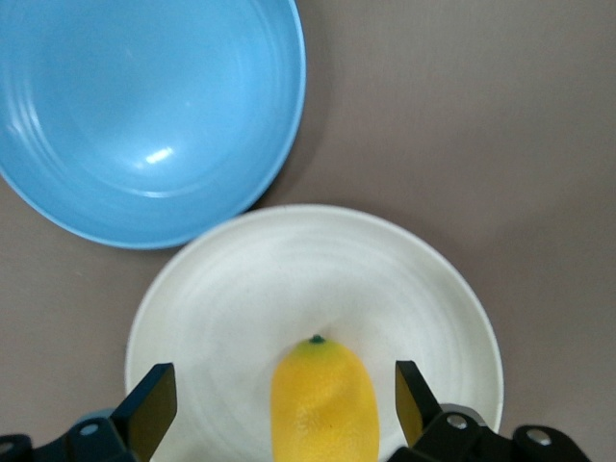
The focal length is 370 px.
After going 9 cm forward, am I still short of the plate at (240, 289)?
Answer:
Nope.
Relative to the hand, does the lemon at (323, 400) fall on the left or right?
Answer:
Pretty sure it's right.
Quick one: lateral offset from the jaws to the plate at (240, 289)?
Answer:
3 cm to the left, more or less.
